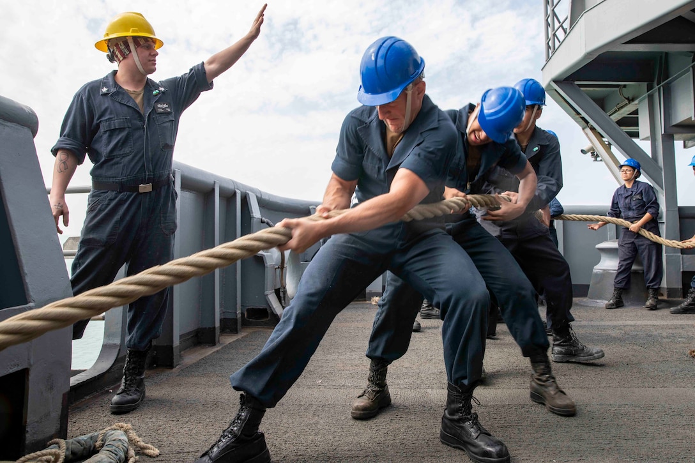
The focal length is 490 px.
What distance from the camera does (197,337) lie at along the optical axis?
362 cm

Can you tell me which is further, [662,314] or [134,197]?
[662,314]

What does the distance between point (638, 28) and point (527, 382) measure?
4316mm

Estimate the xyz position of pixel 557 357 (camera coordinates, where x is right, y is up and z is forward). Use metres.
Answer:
(1.30, -0.78, 3.02)

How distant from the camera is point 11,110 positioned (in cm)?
171

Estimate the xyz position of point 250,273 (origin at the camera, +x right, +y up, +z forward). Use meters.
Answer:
(-0.86, -0.37, 4.32)

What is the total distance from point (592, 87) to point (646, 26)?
2183 mm

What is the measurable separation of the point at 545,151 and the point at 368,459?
2.17 meters

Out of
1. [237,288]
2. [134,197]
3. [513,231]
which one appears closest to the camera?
[134,197]

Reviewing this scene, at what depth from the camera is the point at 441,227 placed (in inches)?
83.0

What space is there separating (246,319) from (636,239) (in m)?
4.37

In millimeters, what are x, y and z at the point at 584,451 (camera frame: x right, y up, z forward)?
(860, -798, 1767)

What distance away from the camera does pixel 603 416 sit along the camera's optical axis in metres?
2.11

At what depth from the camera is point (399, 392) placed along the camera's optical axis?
2467 millimetres

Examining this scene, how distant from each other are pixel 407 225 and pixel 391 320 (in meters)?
0.50

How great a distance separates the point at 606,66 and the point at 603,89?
808 mm

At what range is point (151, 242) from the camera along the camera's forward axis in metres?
2.37

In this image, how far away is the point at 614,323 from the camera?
435 centimetres

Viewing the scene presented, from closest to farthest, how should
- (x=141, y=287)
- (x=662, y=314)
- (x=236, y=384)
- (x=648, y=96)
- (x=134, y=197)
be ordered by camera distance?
(x=141, y=287) → (x=236, y=384) → (x=134, y=197) → (x=662, y=314) → (x=648, y=96)

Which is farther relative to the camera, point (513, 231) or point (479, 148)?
point (513, 231)

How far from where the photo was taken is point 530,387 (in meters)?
2.34

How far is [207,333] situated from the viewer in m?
3.61
